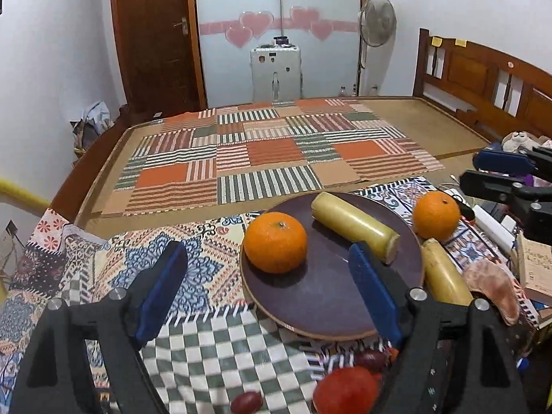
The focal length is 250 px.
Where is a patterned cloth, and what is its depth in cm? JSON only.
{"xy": [253, 151], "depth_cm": 85.8}
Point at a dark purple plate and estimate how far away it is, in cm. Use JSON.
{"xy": [315, 301], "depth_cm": 21.0}
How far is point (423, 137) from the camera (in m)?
0.935
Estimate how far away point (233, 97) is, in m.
2.053
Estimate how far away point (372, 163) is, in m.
0.767
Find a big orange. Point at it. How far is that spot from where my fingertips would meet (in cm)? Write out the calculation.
Where the fingertips would meet: pixel (268, 243), depth ~ 13.1 cm
Big orange: pixel (276, 239), depth ~ 21.9 cm
Forward = object depth - fingertip depth = 21.9 - 13.1 = 8.8 cm
Right of the fingertips ~ 0.7 cm
Down from the fingertips ~ 2.0 cm
Total distance = sqrt(forward**2 + right**2 + down**2) = sqrt(8.8**2 + 0.7**2 + 2.0**2) = 9.1 cm
